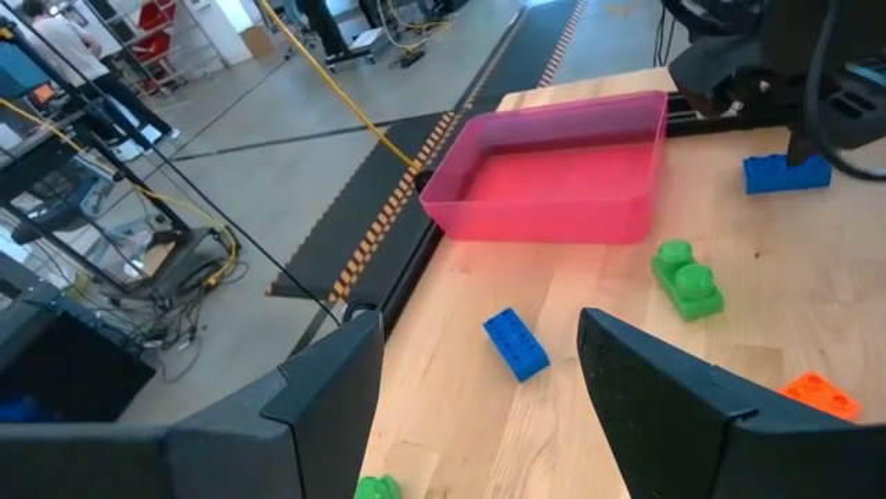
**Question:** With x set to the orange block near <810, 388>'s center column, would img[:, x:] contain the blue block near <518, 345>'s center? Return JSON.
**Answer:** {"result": "no"}

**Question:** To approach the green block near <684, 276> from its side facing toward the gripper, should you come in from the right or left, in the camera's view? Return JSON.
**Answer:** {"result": "left"}

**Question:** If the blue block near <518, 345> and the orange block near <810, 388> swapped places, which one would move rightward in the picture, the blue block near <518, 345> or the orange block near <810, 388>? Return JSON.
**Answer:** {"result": "the blue block"}

